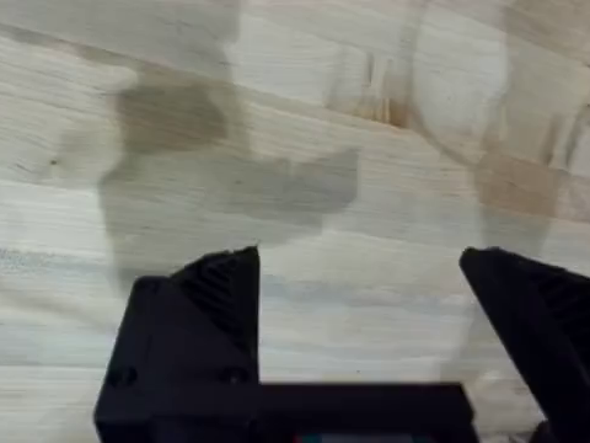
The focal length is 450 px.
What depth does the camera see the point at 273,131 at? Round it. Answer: 33 centimetres
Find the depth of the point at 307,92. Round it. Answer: 33 centimetres
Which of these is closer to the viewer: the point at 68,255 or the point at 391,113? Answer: the point at 68,255
